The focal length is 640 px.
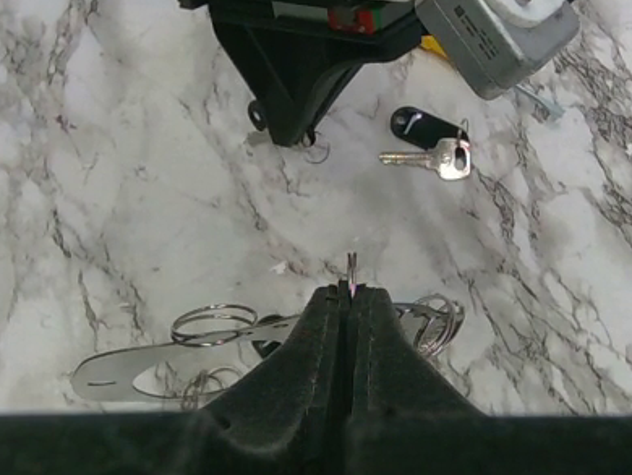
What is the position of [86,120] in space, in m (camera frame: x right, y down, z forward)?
(-0.131, -0.067, 0.379)

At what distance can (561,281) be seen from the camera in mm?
335

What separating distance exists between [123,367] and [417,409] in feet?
0.886

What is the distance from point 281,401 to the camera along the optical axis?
8.2 cm

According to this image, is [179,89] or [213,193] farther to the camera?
[179,89]

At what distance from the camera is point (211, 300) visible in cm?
33.5

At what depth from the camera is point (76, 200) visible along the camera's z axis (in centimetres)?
35.8

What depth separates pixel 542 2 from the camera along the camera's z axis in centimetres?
18.6

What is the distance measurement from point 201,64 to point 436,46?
0.478 ft

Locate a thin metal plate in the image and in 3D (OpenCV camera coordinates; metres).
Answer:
(143, 365), at (-0.083, 0.062, 0.322)

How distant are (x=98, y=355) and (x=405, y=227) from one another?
0.170 meters

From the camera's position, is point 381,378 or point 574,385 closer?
point 381,378

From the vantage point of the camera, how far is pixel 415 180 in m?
0.361

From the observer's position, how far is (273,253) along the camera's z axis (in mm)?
344

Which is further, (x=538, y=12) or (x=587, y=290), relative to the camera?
(x=587, y=290)

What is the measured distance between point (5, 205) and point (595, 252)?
32.4cm

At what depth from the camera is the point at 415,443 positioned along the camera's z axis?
0.032m

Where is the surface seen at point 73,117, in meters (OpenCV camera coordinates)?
(-0.139, -0.069, 0.380)
